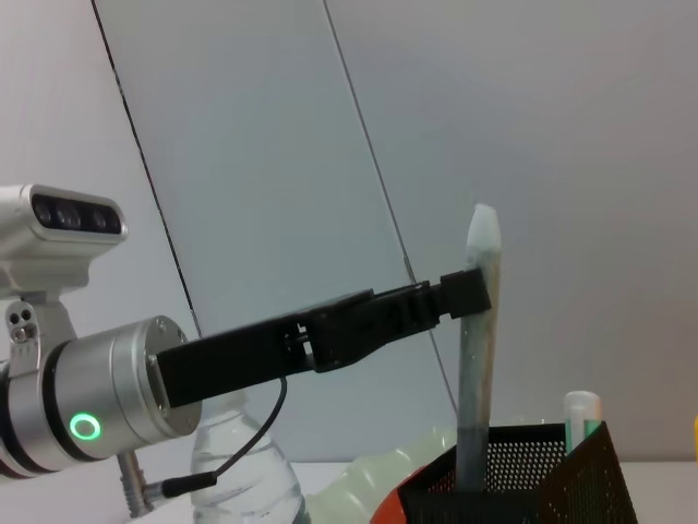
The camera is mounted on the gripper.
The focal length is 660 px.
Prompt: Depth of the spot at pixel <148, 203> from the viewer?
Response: Approx. 92.2 centimetres

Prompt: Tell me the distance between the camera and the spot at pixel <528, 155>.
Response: Approx. 53.3 centimetres

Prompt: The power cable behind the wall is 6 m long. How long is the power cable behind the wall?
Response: The power cable behind the wall is 6 m long.

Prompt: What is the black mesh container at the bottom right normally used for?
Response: It is normally used for holding pens and other stationery.

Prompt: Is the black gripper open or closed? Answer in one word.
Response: Closed

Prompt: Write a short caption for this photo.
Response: A silver robot arm with a black gripper holds a long, pale grey object at a black mesh container.

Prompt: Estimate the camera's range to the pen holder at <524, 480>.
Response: Approx. 33.2 centimetres

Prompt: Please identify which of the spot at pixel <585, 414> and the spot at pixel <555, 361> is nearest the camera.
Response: The spot at pixel <585, 414>

